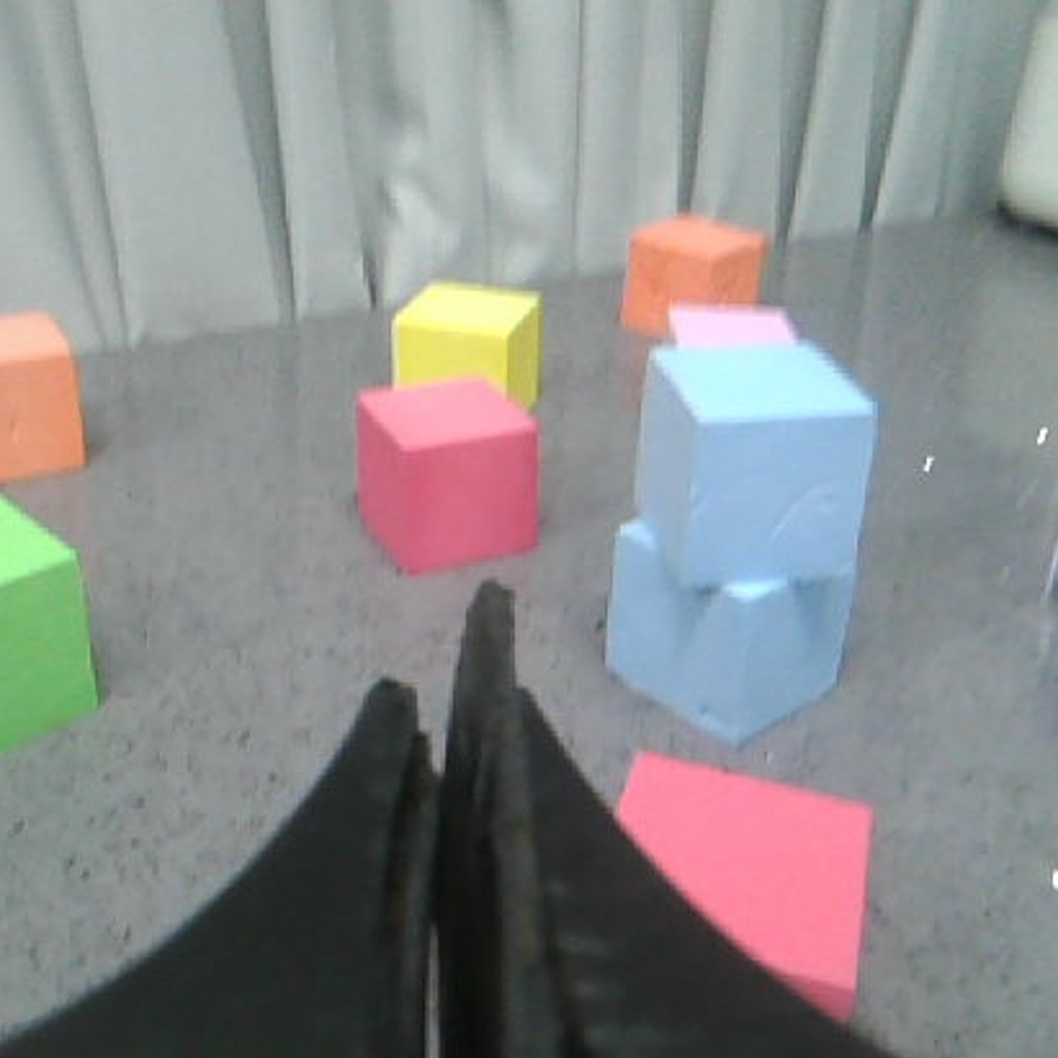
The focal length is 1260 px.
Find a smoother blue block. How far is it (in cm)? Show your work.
Pixel: (737, 655)
Endpoints: (610, 612), (837, 667)
Apparent size = √((837 - 610)² + (667 - 612)²) = 234 px
Actual size ≈ 8.4 cm
Depth = focal length × actual size / apparent size = 1260 × 8.4 / 234 = 45.2 cm
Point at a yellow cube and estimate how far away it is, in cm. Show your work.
Pixel: (456, 328)
Endpoints: (395, 333), (538, 351)
Apparent size = √((538 - 395)² + (351 - 333)²) = 144 px
Actual size ≈ 7.7 cm
Depth = focal length × actual size / apparent size = 1260 × 7.7 / 144 = 67.4 cm
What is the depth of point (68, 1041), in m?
0.06
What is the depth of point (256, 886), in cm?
8.2
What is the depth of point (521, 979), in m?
0.08
